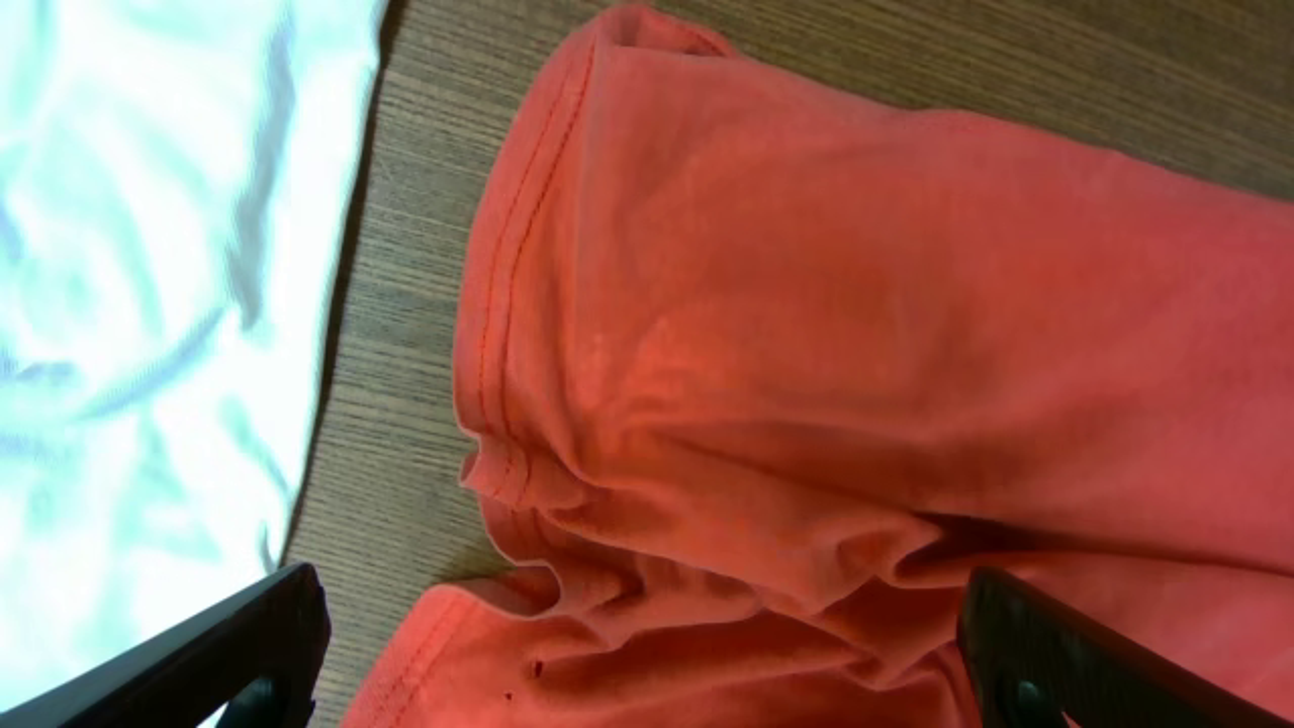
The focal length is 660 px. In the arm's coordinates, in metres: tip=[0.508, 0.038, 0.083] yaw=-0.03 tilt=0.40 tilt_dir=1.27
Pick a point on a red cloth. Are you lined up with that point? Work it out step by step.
Red cloth: pixel (874, 346)
Going straight down, the gripper lands at: (607, 463)
Offset right in the image ≈ 0.077 m
Offset up in the image ≈ 0.033 m
Image right, in the arm's axes = (cos(yaw), sin(yaw)) = (cos(-0.03), sin(-0.03)) = (1.000, -0.030)
Image up, in the arm's axes = (-sin(yaw), cos(yaw)) = (0.030, 1.000)
Move = offset right * image right + offset up * image up = 0.077 * (1.000, -0.030) + 0.033 * (0.030, 1.000) = (0.078, 0.031) m
Goal = tip + move = (0.508, 0.038) + (0.078, 0.031) = (0.586, 0.069) m
Distance to move = sqrt(0.078^2 + 0.031^2) = 0.084 m
Lined up (within 0.02 m)? 0.084 >= 0.02, so no
